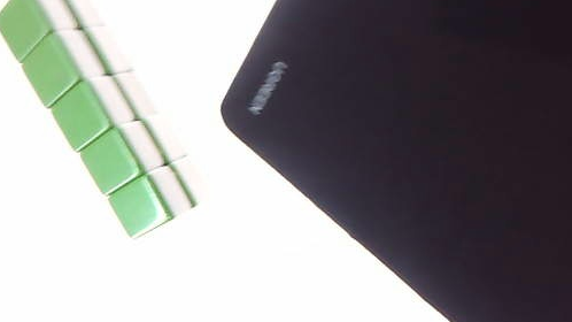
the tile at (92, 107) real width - 1.7 in
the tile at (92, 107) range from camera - 12.4 in
